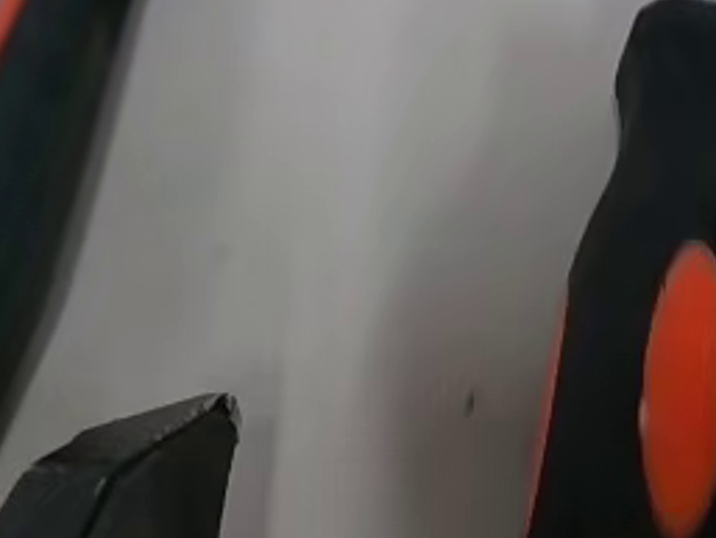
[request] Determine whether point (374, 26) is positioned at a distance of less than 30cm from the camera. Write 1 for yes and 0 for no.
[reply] 1
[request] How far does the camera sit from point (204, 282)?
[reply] In camera coordinates, point (204, 282) has a depth of 12.3cm.
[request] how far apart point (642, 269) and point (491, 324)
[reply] Going straight from point (642, 269) to point (491, 324) covers 2.0cm.
